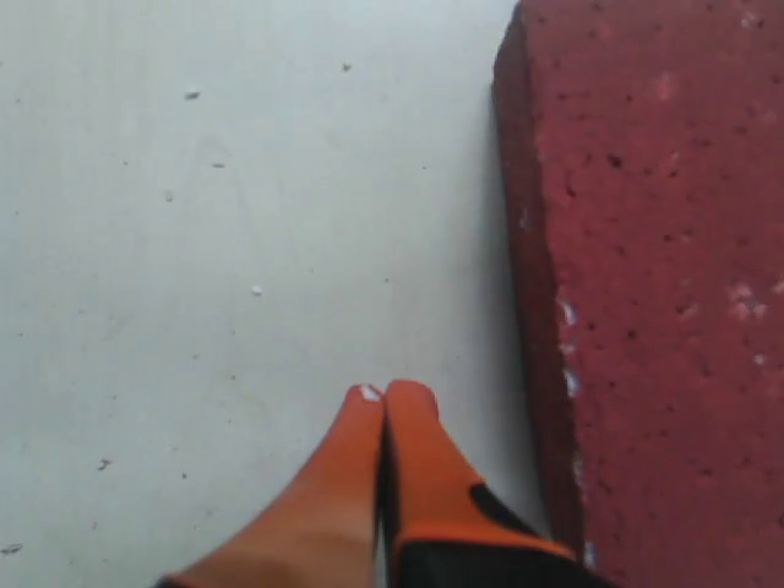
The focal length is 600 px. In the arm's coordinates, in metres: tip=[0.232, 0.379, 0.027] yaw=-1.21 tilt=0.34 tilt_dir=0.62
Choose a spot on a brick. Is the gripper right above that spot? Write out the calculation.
Brick: pixel (641, 109)
Spot straight below the gripper: (398, 387)
Offset right in the picture ≈ 0.046 m
Offset up in the picture ≈ 0.063 m
Picture right, in the arm's axes = (cos(yaw), sin(yaw)) = (cos(-1.21), sin(-1.21)) = (0.353, -0.936)
Picture up, in the arm's axes = (-sin(yaw), cos(yaw)) = (0.936, 0.353)
Move = offset right × picture right + offset up × picture up = 0.046 × (0.353, -0.936) + 0.063 × (0.936, 0.353) = (0.075, -0.021) m
New position = tip + move = (0.232, 0.379) + (0.075, -0.021) = (0.307, 0.358) m
Length of the move = √(0.075² + (-0.021)²) = 0.078 m
Lined up (within 0.02 m)? 0.078 ≥ 0.02, so no
